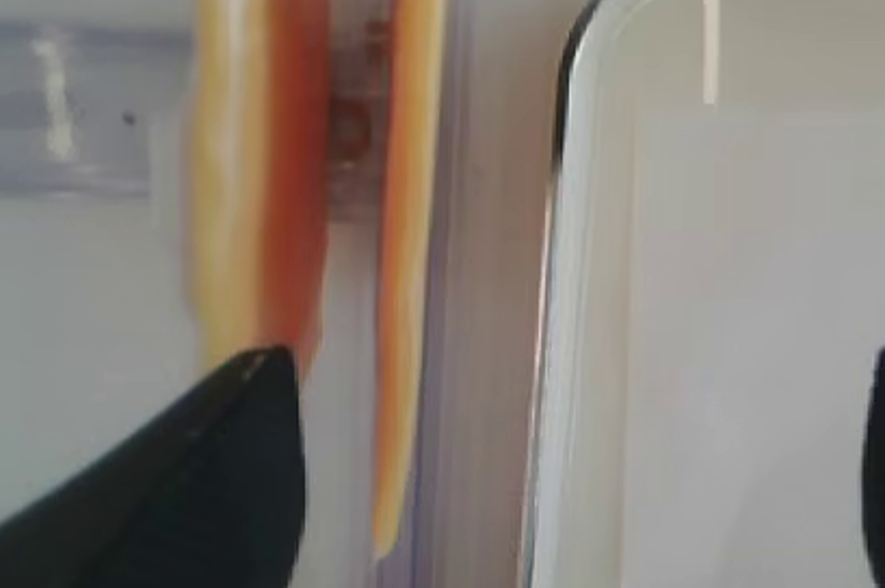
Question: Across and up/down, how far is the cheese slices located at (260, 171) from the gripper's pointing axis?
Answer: Go 3.9 centimetres to the left and 2.1 centimetres up.

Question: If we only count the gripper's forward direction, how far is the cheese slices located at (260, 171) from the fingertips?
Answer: 1.6 centimetres ahead.

